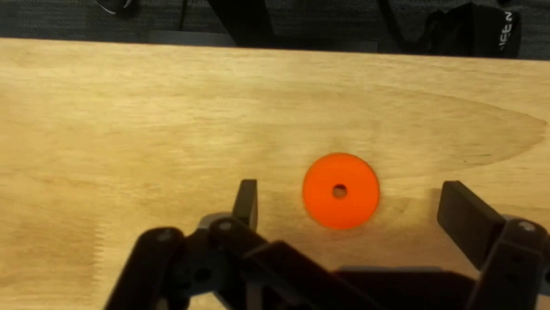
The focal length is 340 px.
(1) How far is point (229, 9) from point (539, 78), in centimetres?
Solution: Straight-line distance, point (229, 9) to point (539, 78): 52.0 cm.
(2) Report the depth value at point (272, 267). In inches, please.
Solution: Relative to the camera, point (272, 267) sits at a depth of 3.4 in.
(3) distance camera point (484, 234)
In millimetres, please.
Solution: The depth of point (484, 234) is 124 mm.
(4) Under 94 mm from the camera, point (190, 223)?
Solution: no
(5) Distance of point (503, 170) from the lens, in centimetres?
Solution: Point (503, 170) appears at a camera distance of 16.6 cm.
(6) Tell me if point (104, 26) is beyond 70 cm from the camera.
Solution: yes
